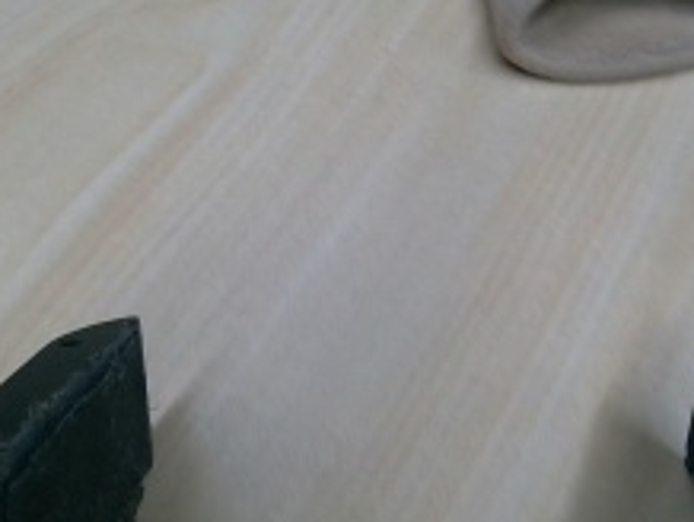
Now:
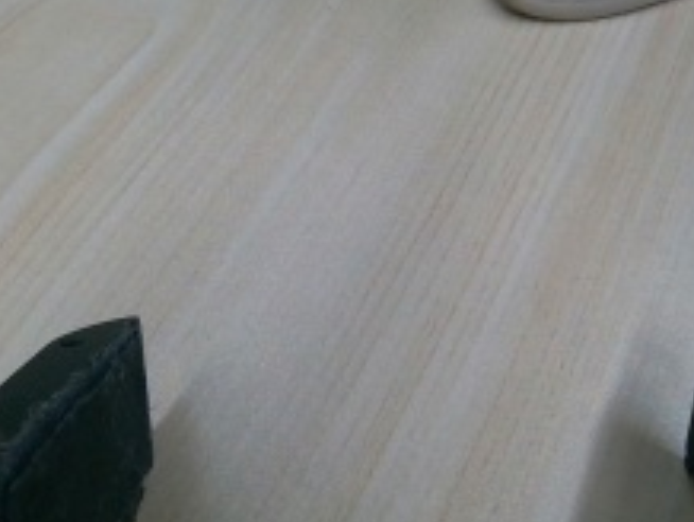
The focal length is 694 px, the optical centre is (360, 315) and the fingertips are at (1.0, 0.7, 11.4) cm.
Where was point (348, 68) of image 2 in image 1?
[405, 119]
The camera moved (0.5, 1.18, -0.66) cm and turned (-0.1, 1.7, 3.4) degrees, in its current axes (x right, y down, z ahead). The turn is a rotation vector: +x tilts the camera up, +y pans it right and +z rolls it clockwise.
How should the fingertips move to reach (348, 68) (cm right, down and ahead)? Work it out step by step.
Match in image 1: (405, 119)
Lens distortion: small
Without the rotation = (405, 119) rotated by (0.1, -1.7, -3.4) degrees = (373, 116)
Parallax in y = 116 - 68 = 48 px
Pixels from centre = 116 - 315 = -199 px
Depth = (focal length * move down - pixels from centre * move ahead) / parallax = (694 * 1.18 - (-199) * (-0.66)) / 48 = (818.92 - 131.34) / 48 = 687.58 / 48 = 14.3 cm
Right of the camera = (x - centre x) * depth / focal length = (348 - 360) * 14.3 / 694 = -0.2 cm
Down from the camera = (y - centre y) * depth / focal length = (68 - 315) * 14.3 / 694 = -5.1 cm
Offset = (right, down, depth) - fingertips = (-0.2, -5.1, 14.3) - (1.0, 0.7, 11.4) = (-1.2, -5.8, 2.9) cm
Between the fingers? no
